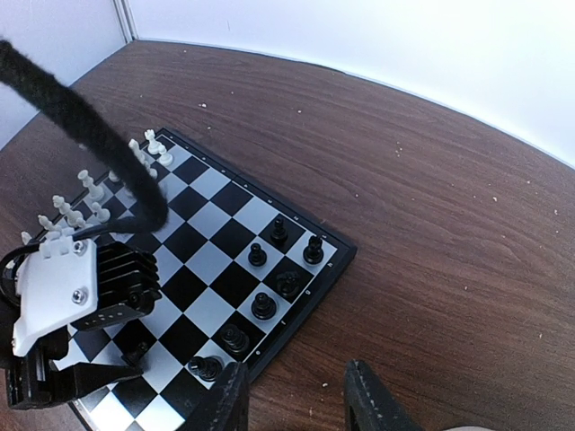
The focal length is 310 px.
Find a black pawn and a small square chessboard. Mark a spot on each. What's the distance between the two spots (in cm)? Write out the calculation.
Black pawn: pixel (264, 305), depth: about 22.3 cm
Small square chessboard: pixel (222, 213), depth: about 28.6 cm
Offset in the image plane: about 8.3 cm
Depth offset = 28.6 - 22.3 = 6.3 cm
Total distance = sqrt(offset in the image plane^2 + depth offset^2) = sqrt(8.3^2 + 6.3^2) = 10.4 cm
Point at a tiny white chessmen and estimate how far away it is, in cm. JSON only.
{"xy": [96, 190], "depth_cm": 28.8}
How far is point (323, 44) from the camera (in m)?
0.470
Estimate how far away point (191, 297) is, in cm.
23.8
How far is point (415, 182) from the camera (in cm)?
33.2
